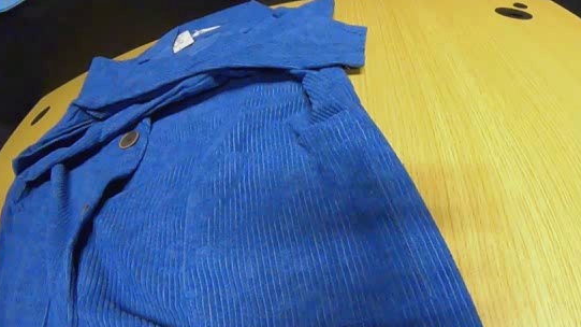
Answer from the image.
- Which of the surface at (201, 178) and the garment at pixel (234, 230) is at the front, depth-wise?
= garment at pixel (234, 230)
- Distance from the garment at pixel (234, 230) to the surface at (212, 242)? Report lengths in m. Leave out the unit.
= 0.015
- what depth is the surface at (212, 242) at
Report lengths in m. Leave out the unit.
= 0.184
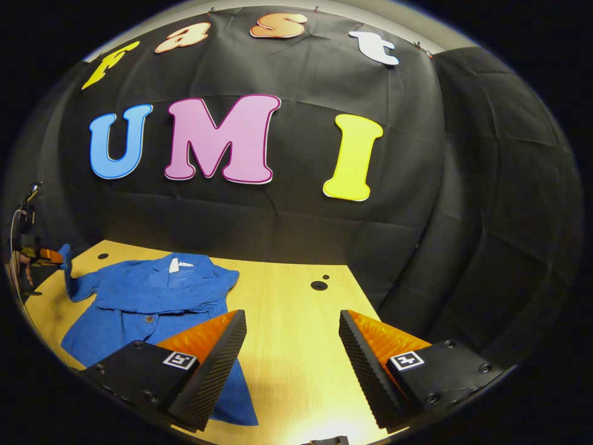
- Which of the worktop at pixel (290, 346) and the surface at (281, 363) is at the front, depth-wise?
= surface at (281, 363)
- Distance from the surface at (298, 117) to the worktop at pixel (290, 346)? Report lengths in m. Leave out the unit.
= 0.660
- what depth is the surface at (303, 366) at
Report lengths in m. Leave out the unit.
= 0.278
